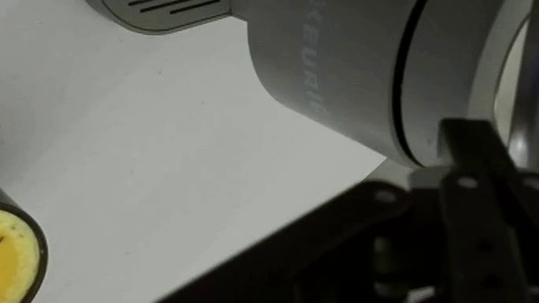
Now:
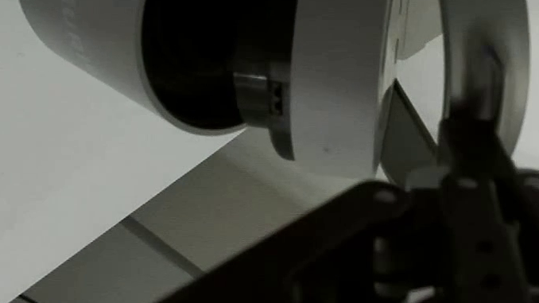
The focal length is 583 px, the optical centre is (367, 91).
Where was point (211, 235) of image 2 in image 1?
hidden
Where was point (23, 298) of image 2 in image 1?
out of view
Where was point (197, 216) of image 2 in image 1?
hidden
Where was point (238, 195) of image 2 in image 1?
hidden
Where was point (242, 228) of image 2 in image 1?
hidden
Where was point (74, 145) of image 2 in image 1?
[233, 175]
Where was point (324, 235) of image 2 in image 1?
on the gripper
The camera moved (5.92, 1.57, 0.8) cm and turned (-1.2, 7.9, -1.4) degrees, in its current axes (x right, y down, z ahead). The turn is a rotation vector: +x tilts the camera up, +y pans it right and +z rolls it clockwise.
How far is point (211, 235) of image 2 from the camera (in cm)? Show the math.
Match in image 1: hidden, so can't triangulate
Estimated depth: about 107.3 cm
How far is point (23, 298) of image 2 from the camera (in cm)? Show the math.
Match in image 1: out of view, so can't triangulate
Estimated depth: about 91.2 cm
